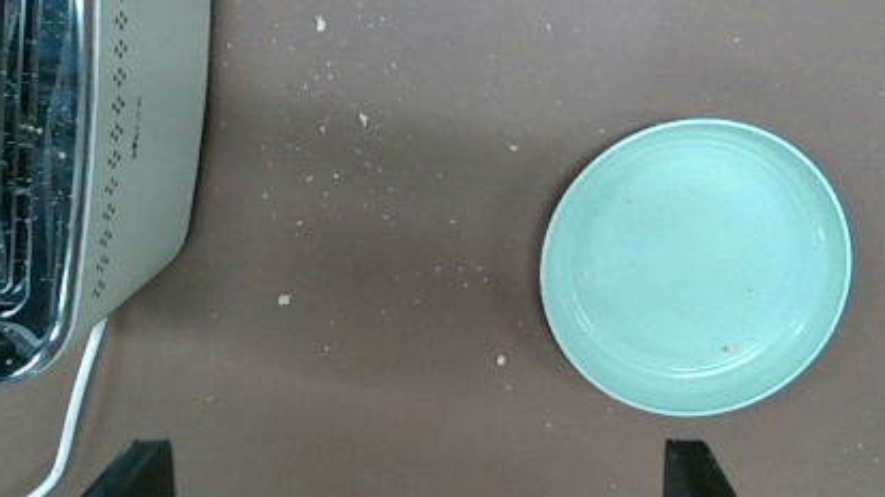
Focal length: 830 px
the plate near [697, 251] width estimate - 20.0 centimetres.
